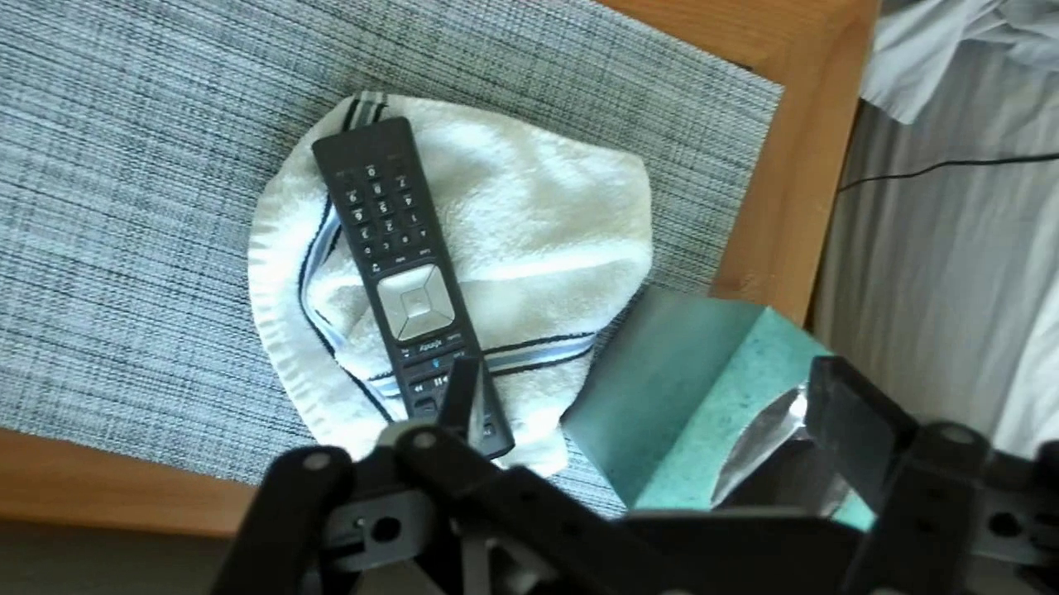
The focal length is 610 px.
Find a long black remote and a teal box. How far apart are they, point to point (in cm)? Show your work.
Long black remote: at (369, 155), depth ~ 30.4 cm
Teal box: at (704, 356), depth ~ 26.7 cm
Offset across the image ~ 18.5 cm
Depth offset = 30.4 - 26.7 = 3.7 cm
Straight-line distance = sqrt(offset across the image**2 + depth offset**2) = sqrt(18.5**2 + 3.7**2) = 18.9 cm
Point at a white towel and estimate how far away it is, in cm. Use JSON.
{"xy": [542, 197], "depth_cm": 33.3}
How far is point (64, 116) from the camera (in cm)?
31.3
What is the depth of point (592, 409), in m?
0.341
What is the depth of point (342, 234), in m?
0.324
